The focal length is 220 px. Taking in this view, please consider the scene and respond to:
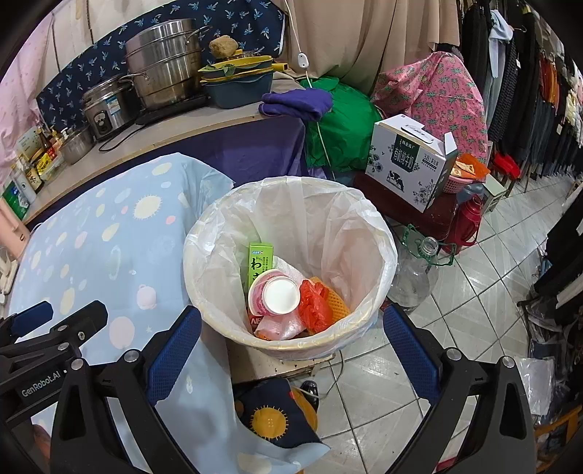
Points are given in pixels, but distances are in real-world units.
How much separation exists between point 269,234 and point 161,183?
10.18 inches

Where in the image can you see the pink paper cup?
[273,297]

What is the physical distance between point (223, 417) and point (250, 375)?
0.217 m

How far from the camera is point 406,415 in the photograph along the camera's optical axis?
65.7 centimetres

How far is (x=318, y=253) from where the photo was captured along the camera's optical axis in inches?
16.23

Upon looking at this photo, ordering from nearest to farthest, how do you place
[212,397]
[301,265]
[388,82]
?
[212,397]
[301,265]
[388,82]

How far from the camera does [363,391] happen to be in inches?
29.64

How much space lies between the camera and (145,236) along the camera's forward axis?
32.0cm

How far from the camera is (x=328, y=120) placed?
2.195ft

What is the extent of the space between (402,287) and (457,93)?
888mm

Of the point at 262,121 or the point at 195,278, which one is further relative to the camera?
the point at 262,121

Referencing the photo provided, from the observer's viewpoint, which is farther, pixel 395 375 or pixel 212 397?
pixel 395 375

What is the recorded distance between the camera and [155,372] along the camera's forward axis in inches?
2.39

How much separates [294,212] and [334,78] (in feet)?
2.719

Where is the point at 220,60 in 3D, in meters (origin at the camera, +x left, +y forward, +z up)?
(0.270, 0.604, 0.694)

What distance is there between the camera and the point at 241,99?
1.814 feet

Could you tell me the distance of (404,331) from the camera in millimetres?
86

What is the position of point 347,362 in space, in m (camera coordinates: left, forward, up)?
(-0.228, 0.831, -0.488)
